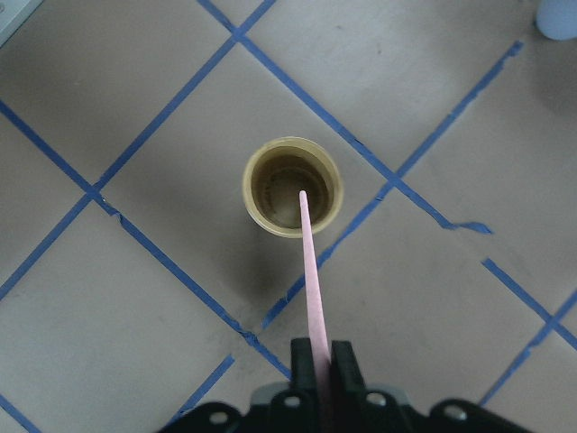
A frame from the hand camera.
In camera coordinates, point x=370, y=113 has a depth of 0.467 m.
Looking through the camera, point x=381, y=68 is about 0.468 m away.
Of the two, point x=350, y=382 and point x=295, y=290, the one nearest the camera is point x=350, y=382.
